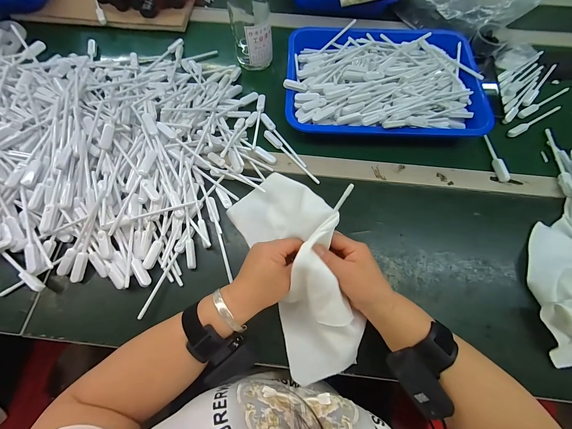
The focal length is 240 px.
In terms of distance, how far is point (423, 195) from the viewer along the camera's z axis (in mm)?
416

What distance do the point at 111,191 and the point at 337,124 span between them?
0.386m

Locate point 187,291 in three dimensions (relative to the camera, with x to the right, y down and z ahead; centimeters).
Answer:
(-14.9, 11.8, 36.6)

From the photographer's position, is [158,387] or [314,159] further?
[314,159]

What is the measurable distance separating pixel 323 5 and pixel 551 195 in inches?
24.11

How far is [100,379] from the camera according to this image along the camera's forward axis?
10.35 inches

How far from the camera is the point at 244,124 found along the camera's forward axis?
1.467 feet

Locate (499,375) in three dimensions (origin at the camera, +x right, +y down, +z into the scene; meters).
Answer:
(0.233, 0.176, 0.262)

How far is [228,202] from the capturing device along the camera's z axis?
0.400 m

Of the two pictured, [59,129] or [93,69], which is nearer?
[59,129]

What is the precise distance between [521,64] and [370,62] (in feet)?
1.139

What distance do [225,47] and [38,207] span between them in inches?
19.50

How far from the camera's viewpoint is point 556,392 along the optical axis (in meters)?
0.309

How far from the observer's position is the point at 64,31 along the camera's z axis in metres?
0.592

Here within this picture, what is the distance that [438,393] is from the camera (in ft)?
0.825

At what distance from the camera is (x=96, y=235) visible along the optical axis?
0.363 meters

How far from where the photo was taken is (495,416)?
0.796 ft

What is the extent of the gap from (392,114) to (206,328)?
437 millimetres

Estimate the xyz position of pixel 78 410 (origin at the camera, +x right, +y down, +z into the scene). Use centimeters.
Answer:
(-20.9, 19.8, 24.3)

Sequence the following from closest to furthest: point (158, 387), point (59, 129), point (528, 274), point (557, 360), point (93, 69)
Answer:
point (158, 387) < point (557, 360) < point (528, 274) < point (59, 129) < point (93, 69)

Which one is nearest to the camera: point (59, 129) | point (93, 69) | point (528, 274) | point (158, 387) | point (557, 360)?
point (158, 387)

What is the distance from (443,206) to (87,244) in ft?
1.873

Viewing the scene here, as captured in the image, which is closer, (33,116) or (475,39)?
(33,116)
